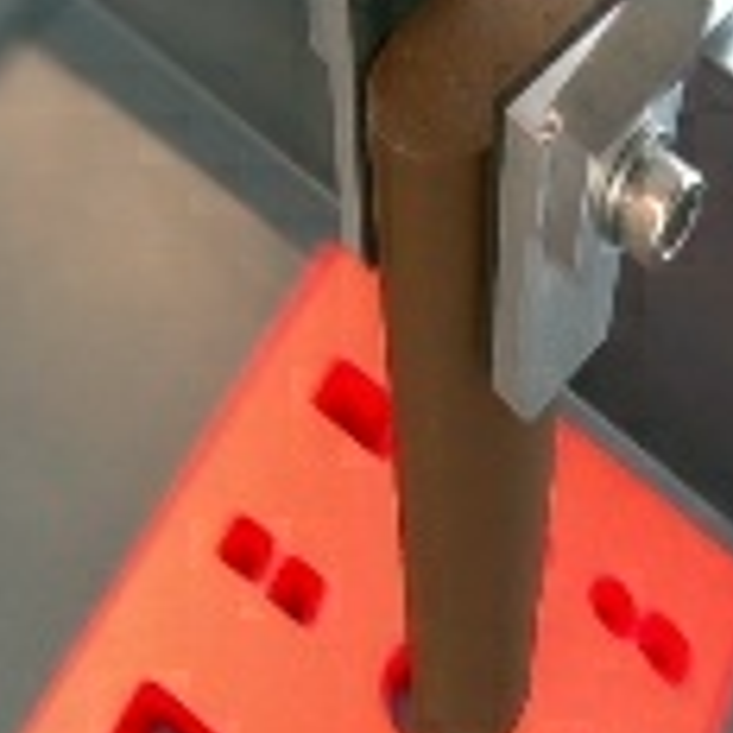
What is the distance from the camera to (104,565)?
1.476ft

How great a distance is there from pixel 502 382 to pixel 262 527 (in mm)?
283

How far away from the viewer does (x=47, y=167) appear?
528 millimetres

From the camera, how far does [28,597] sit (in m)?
0.441

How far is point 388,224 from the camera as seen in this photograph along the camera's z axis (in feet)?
0.443

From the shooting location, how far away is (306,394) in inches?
17.19

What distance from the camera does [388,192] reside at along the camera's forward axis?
0.132 meters

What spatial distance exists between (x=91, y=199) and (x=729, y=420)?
13.11 inches

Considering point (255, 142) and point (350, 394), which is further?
point (255, 142)

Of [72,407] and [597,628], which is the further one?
[72,407]

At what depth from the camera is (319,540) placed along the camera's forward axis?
411 mm

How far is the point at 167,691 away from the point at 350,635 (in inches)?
2.90

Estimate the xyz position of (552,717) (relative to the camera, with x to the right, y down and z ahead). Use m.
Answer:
(0.076, 0.107, 0.392)

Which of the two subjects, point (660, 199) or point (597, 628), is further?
point (597, 628)

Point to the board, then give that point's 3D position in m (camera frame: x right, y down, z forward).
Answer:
(199, 616), at (-0.066, 0.075, 0.394)

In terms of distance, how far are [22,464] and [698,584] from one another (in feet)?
1.017

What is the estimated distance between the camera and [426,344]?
0.479 ft

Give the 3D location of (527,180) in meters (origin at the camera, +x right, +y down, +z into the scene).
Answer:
(0.020, -0.017, 0.120)
